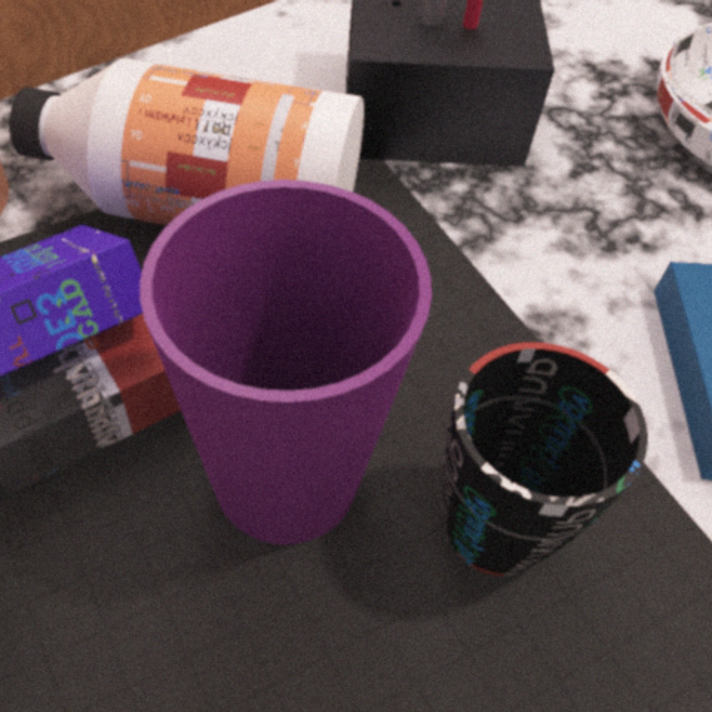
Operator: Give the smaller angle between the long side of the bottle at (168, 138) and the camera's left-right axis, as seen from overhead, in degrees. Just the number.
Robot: 12
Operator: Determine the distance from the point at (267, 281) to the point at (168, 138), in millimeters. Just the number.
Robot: 98
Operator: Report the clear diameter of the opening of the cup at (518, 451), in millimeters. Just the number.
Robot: 48
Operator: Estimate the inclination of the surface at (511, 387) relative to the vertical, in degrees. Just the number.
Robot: 4
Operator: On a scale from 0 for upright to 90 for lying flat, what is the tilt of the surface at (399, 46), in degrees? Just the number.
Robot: 90
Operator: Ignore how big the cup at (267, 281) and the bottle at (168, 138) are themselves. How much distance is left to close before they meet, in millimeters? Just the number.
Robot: 62
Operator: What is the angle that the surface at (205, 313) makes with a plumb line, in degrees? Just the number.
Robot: 6
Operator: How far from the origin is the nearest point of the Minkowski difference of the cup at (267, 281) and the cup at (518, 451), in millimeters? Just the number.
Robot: 16
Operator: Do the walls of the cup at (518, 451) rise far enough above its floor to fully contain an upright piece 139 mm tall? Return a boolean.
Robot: false
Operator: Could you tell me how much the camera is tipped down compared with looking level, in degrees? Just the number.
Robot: 54
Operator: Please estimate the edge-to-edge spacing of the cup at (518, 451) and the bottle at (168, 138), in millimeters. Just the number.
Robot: 98
